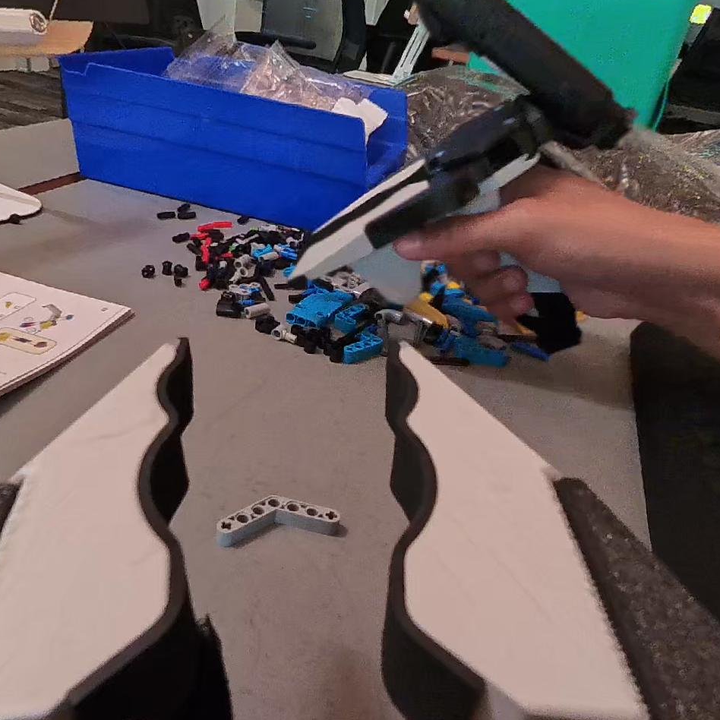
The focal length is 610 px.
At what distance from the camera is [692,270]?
337 millimetres

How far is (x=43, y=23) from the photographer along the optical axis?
16.24 inches

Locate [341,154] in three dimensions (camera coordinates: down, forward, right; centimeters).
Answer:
(-16.4, 51.4, -2.1)

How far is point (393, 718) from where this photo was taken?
0.602 feet

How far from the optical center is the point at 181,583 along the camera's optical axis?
0.072 metres

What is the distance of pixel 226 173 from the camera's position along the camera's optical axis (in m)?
0.546

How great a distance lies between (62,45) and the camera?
44.7cm

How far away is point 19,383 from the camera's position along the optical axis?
27.9cm

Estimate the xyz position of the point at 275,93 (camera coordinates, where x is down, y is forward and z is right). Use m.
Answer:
(-0.245, 0.586, -0.085)

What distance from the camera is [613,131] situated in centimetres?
33.9

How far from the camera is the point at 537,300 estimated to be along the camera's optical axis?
1.251ft
